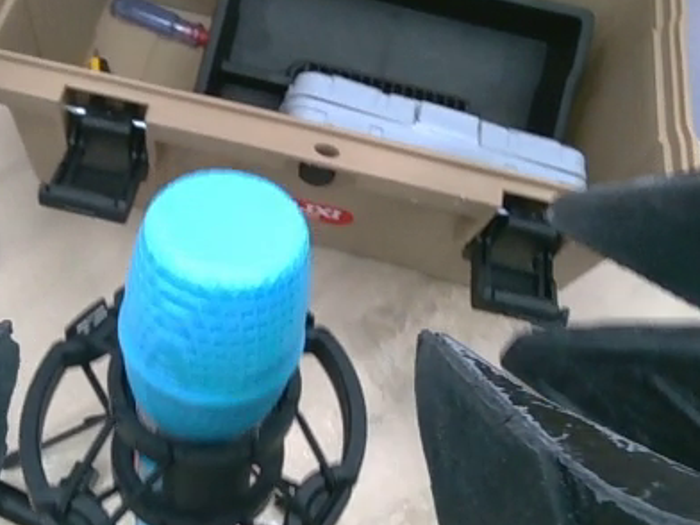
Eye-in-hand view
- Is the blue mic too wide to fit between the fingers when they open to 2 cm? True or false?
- True
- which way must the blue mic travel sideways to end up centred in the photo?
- Right
